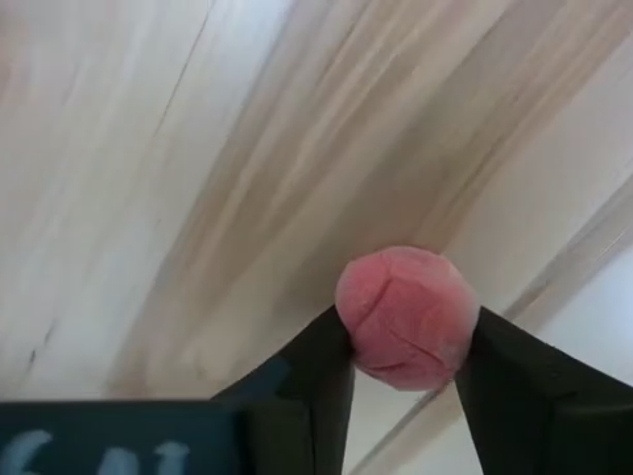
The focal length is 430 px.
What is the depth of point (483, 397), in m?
0.083
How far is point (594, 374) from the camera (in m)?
0.066
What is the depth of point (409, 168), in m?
0.098
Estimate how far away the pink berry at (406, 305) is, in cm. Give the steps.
True span ≈ 3.1 cm
Endpoints: (386, 249), (436, 389)
Span in the image = √((436 − 386)² + (389 − 249)²) = 149 px
Distance = focal length × true span ÷ span in the image = 430 × 3.1 ÷ 149 = 8.9 cm
